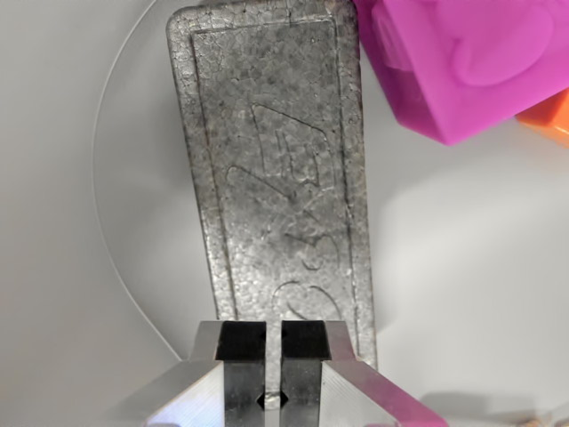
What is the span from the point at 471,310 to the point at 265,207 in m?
0.10

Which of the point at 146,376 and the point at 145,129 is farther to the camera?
the point at 146,376

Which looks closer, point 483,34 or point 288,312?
point 483,34

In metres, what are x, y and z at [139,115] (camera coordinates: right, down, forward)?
(-0.047, -0.031, 0.141)

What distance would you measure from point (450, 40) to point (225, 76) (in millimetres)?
58

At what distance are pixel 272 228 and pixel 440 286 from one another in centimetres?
7.4

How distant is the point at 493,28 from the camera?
0.10 metres

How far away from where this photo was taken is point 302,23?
120mm

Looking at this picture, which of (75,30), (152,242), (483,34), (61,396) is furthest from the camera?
(61,396)

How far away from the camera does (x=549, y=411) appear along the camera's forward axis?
0.19m

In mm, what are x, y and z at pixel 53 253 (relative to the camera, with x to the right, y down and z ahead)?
(-81, 13, 155)

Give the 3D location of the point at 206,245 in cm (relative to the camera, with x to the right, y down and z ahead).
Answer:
(-2.6, 0.9, 13.9)

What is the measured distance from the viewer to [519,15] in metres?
0.10

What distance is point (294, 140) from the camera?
5.12 inches

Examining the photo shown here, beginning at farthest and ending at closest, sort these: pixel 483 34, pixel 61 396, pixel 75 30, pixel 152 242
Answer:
pixel 61 396, pixel 152 242, pixel 75 30, pixel 483 34

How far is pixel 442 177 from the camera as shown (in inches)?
6.29

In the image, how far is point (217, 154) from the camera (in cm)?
13.0

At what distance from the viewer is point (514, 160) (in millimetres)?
158

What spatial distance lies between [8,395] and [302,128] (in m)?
0.15

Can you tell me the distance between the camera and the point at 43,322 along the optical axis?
0.538ft

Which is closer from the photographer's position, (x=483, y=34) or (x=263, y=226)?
(x=483, y=34)

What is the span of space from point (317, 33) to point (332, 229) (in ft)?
0.19

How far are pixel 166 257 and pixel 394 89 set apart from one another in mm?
94
